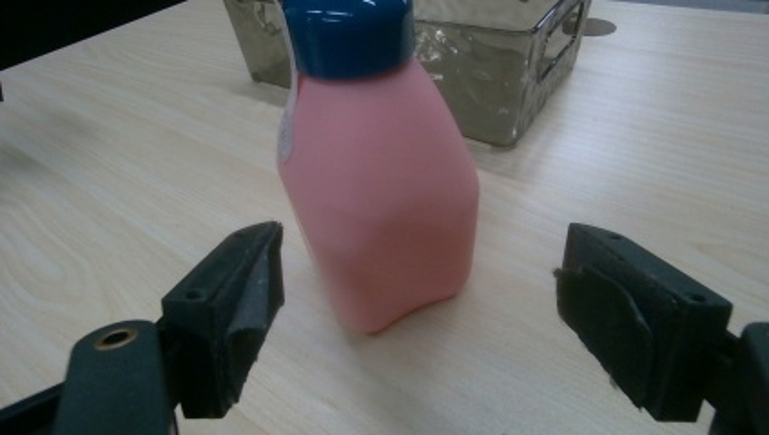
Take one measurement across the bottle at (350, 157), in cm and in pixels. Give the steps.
True span: about 6.3 cm
Edges: (283, 183), (454, 119)
Span in pixels = sqrt((454 - 283)^2 + (183 - 119)^2) = 183 px
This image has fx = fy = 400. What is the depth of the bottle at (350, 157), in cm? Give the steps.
Depth = focal length * true span / span in pixels = 400 * 6.3 / 183 = 13.8 cm
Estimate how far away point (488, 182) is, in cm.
24.5
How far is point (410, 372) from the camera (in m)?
0.17
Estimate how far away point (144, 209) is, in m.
0.26
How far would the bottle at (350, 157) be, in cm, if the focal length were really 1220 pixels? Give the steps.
Depth = focal length * true span / span in pixels = 1220 * 6.3 / 183 = 42.0 cm
